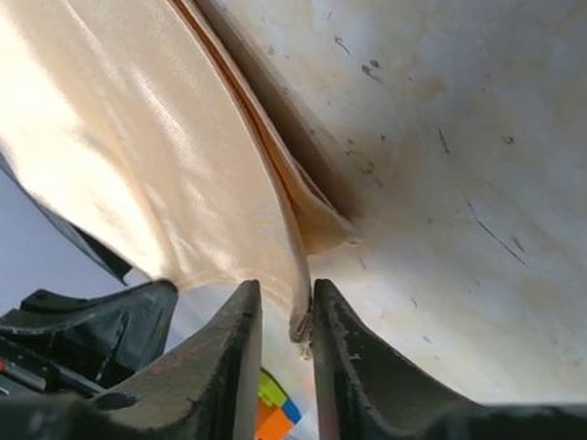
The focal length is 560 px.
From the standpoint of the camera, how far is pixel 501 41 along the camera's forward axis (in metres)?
0.073

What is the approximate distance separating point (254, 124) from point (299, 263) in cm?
4.3

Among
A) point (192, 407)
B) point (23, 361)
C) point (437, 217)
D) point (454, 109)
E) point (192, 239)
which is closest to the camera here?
point (192, 407)

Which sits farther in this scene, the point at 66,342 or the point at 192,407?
the point at 66,342

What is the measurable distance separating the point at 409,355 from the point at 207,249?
0.088 metres

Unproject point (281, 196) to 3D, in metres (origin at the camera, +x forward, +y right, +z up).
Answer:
(0.146, -0.003, 0.006)

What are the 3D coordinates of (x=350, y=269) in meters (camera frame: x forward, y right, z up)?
(0.166, 0.017, -0.014)

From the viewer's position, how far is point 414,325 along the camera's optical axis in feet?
0.533

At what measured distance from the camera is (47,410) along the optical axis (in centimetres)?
3.3

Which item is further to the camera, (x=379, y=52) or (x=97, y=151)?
(x=97, y=151)

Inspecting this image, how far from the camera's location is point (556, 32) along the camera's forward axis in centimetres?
6.6

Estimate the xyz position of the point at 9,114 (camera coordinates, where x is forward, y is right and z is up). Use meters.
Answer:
(0.249, -0.127, 0.047)

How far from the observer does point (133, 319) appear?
1.157ft

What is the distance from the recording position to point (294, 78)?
11.6cm

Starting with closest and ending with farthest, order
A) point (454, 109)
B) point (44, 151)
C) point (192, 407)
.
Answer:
point (192, 407) → point (454, 109) → point (44, 151)

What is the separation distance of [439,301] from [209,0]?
8.9cm

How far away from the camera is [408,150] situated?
10.5 centimetres

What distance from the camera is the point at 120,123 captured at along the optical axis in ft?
0.644

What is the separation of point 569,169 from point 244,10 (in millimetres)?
69

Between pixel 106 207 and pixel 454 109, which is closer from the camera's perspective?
pixel 454 109

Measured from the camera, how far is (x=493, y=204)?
0.098 meters

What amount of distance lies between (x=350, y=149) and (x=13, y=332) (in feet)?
1.033

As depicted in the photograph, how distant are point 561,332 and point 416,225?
3.6 cm
